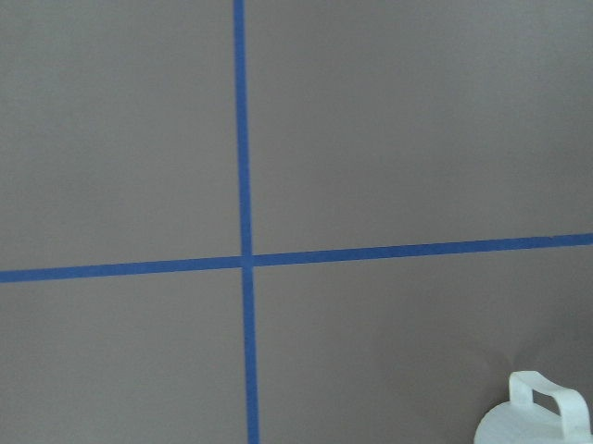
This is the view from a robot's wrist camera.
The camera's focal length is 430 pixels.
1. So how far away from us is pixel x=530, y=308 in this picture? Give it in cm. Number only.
37.3
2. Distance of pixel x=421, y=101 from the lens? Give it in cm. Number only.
38.5
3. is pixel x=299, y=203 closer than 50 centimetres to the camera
yes
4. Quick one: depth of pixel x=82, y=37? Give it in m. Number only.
0.388
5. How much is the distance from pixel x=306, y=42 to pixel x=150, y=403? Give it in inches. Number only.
13.6
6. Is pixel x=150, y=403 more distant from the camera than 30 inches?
no
